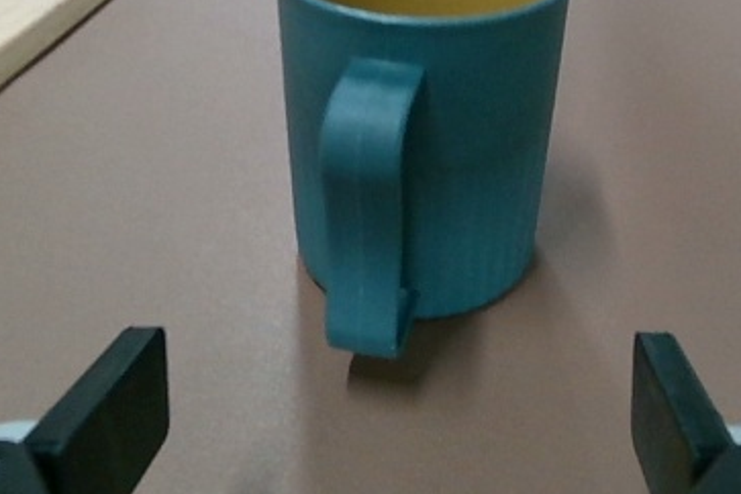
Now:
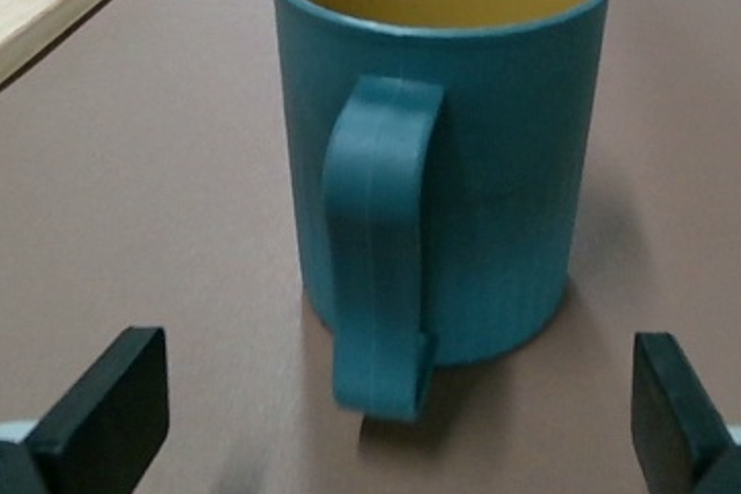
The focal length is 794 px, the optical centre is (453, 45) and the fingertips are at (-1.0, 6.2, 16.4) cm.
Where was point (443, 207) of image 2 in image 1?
[422, 173]
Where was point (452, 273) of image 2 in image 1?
[430, 235]
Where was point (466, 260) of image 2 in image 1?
[442, 223]
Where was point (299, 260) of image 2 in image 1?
[295, 229]
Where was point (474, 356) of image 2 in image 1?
[450, 310]
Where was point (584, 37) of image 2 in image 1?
[548, 27]
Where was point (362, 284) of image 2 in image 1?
[351, 235]
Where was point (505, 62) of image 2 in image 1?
[476, 47]
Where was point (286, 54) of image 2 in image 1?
[287, 39]
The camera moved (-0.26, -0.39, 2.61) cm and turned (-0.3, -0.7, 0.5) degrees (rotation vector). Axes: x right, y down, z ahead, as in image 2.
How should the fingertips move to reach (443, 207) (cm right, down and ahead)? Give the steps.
Match in image 1: (422, 173)
Lens distortion: small
Corrected for the turn = (422, 173) rotated by (0.3, 0.7, -0.5) degrees = (433, 169)
Shift in y = 169 − 207 = -38 px
Pixels from centre = 169 − 45 = 124 px
Depth = (focal length × move down − pixels from centre × move ahead) / shift = (794 × (-0.39) − 124 × 2.61) / (-38) = (-309.66 − 323.64) / (-38) = -633.3 / (-38) = 16.7 cm
Right of the camera = (x − centre x) × depth / focal length = (443 − 453) × 16.7 / 794 = -0.2 cm
Down from the camera = (y − centre y) × depth / focal length = (207 − 45) × 16.7 / 794 = 3.4 cm
Offset = (right, down, depth) − fingertips = (-0.2, 3.4, 16.7) − (-1.0, 6.2, 16.4) = (0.8, -2.8, 0.3) cm
Between the fingers? no
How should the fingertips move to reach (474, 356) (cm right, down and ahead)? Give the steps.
Match in image 1: (450, 310)
Lens distortion: small
Corrected for the turn = (450, 310) rotated by (0.3, 0.7, -0.5) degrees = (462, 305)
Shift in y = 305 − 356 = -51 px
Pixels from centre = 305 − 45 = 260 px
Depth = (focal length × move down − pixels from centre × move ahead) / shift = (794 × (-0.39) − 260 × 2.61) / (-51) = (-309.66 − 678.6) / (-51) = -988.26 / (-51) = 19.4 cm
Right of the camera = (x − centre x) × depth / focal length = (474 − 453) × 19.4 / 794 = 0.5 cm
Down from the camera = (y − centre y) × depth / focal length = (356 − 45) × 19.4 / 794 = 7.6 cm
Offset = (right, down, depth) − fingertips = (0.5, 7.6, 19.4) − (-1.0, 6.2, 16.4) = (1.5, 1.4, 3.0) cm
Between the fingers? no
